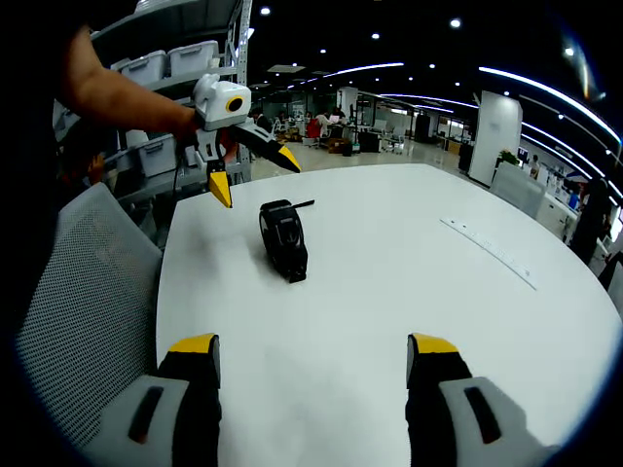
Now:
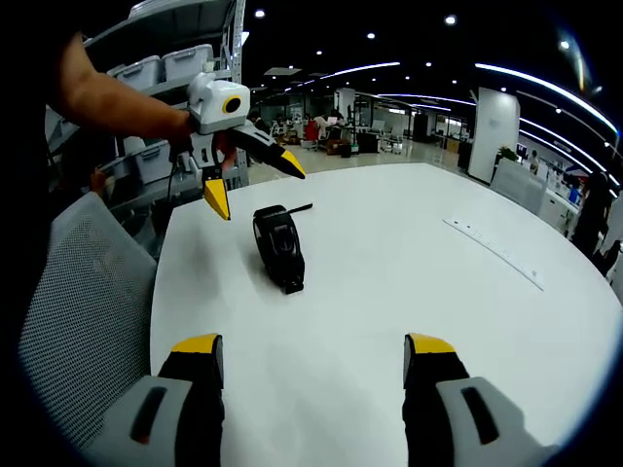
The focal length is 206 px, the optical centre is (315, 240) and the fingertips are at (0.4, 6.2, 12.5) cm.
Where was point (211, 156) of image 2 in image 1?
[215, 150]
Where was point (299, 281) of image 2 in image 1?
[302, 271]
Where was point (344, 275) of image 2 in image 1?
[344, 269]
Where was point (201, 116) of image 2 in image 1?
[205, 114]
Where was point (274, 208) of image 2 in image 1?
[280, 202]
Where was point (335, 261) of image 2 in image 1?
[336, 255]
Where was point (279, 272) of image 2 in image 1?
[284, 263]
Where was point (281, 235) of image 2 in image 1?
[287, 228]
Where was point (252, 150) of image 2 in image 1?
[253, 146]
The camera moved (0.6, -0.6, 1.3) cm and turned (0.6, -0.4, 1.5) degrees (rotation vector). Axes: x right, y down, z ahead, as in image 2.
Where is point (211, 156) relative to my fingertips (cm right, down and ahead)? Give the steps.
Match in image 1: (215, 150)
Lens distortion: too large to triangulate
Depth by eye ≈ 22.9 cm
Right of the camera ≈ -13.6 cm
Down from the camera ≈ -11.1 cm
From the fingertips = (right, down, depth) - fingertips = (-13.6, -11.1, 22.9) - (0.4, 6.2, 12.5) = (-14.0, -17.3, 10.4) cm
Is that point where the fingertips would close? no
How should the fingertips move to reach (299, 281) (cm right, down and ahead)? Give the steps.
Match in image 1: (302, 271)
Lens distortion: small
Corrected for the turn = (302, 271) rotated by (-0.6, 0.4, -1.5) degrees = (304, 274)
Shift in y = 274 - 281 = -7 px, too small to triangulate
Depth by eye ≈ 25.2 cm
Right of the camera = (x - centre x) × depth / focal length = (299 - 315) × 25.2 / 206 = -2.0 cm
Down from the camera = (y - centre y) × depth / focal length = (281 - 240) × 25.2 / 206 = 5.0 cm
From the fingertips = (right, down, depth) - fingertips = (-2.0, 5.0, 25.2) - (0.4, 6.2, 12.5) = (-2.4, -1.2, 12.7) cm
Is that point where the fingertips would close? no
